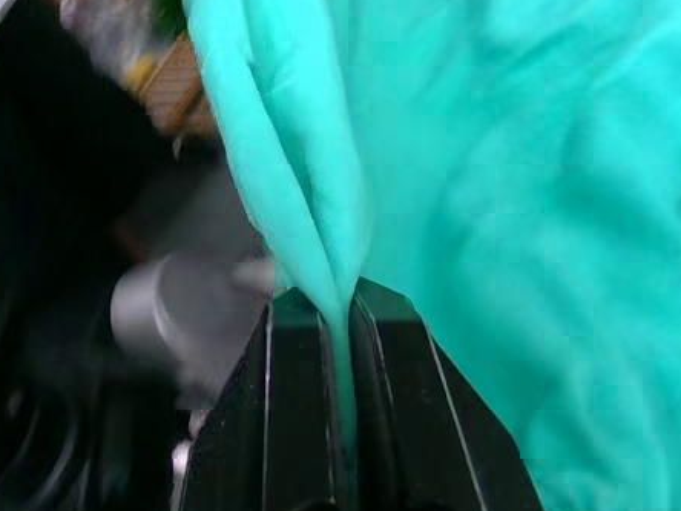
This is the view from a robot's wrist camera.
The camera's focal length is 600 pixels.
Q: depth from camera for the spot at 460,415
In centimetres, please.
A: 6.8
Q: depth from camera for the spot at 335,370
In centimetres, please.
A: 7.1
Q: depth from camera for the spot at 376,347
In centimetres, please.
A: 7.3
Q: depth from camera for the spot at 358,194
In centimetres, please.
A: 9.3
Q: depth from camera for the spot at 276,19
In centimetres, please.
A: 10.4
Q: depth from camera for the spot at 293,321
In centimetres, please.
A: 7.6
